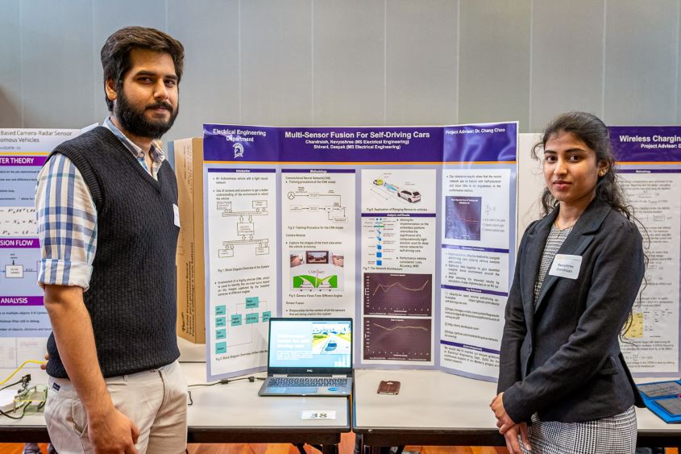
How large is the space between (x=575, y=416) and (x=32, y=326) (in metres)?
2.46

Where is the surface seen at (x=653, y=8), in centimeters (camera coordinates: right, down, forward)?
(238, -166, 355)

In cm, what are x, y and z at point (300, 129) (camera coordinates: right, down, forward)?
(-20, -50, 238)

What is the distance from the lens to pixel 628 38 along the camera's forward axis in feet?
11.7

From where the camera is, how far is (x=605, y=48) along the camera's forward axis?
141 inches

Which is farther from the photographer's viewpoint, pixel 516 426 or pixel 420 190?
pixel 420 190

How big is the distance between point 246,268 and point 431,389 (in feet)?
3.45

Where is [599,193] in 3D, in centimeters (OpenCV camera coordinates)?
(85, -11, 153)

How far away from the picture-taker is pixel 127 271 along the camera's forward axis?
1.34m

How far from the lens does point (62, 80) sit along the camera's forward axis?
3744 millimetres

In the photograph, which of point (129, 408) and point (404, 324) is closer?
point (129, 408)

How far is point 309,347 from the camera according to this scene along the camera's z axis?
2.29m

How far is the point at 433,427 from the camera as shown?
71.6 inches

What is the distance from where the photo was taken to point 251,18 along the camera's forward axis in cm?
364

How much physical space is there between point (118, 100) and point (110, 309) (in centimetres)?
62

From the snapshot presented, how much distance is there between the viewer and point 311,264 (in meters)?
2.39

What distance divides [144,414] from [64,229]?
613mm

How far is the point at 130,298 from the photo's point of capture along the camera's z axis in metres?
1.35

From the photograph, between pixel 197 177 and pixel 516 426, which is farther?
pixel 197 177

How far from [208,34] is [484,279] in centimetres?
285

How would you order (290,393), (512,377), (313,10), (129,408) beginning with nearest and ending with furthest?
1. (129,408)
2. (512,377)
3. (290,393)
4. (313,10)

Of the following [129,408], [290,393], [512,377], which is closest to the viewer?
[129,408]

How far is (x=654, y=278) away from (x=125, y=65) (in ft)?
7.90
